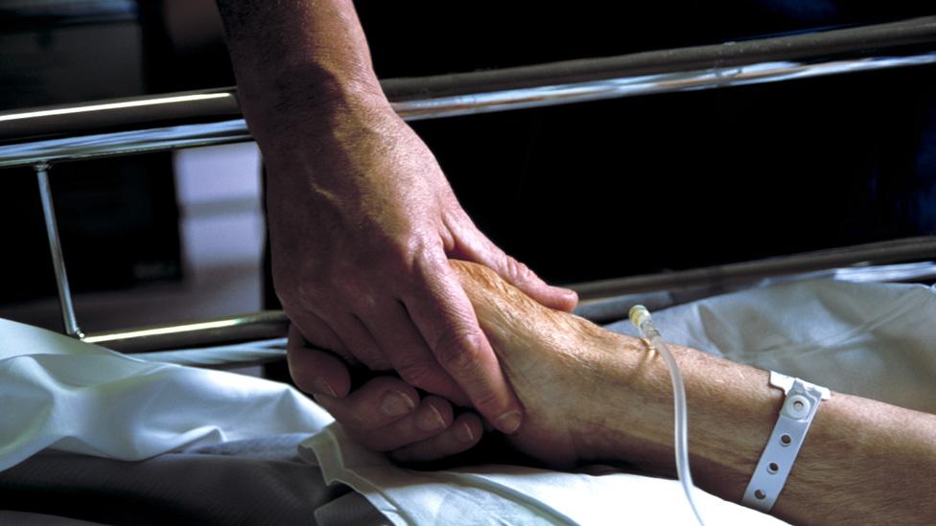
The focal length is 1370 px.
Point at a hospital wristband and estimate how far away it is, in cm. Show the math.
Pixel: (783, 440)
Edges: (758, 510), (806, 381)
Apparent span = √((806 − 758)² + (510 − 381)²) = 138 px
Physical span ≈ 6.6 cm
Distance from the camera = focal length × physical span / apparent span = 1370 × 6.6 / 138 = 65.5 cm
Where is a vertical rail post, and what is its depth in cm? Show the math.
Pixel: (58, 253)
Edges: (38, 163), (73, 335)
Apparent span = √((73 − 38)² + (335 − 163)²) = 176 px
Physical span ≈ 9.2 cm
Distance from the camera = focal length × physical span / apparent span = 1370 × 9.2 / 176 = 71.6 cm
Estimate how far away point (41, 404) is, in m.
0.655
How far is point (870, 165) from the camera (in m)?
0.919
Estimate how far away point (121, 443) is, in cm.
66.6
